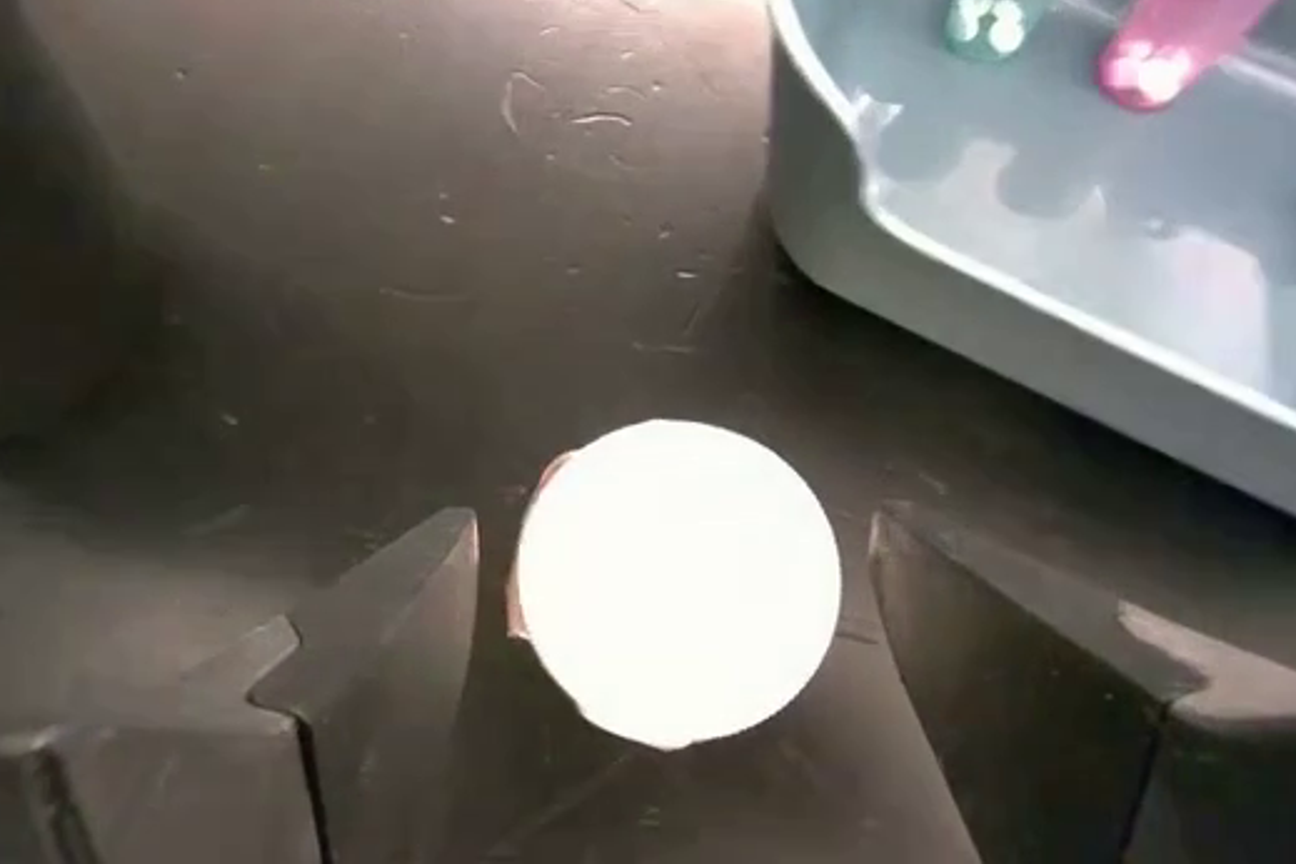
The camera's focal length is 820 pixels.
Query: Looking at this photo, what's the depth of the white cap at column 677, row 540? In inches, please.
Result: Looks like 4.6 in.
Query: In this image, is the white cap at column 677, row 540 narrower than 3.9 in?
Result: Yes
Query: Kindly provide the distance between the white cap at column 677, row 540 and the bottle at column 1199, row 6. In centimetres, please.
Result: Approximately 16.9 cm.
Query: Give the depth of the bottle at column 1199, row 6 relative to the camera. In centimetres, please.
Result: Roughly 17.5 cm.
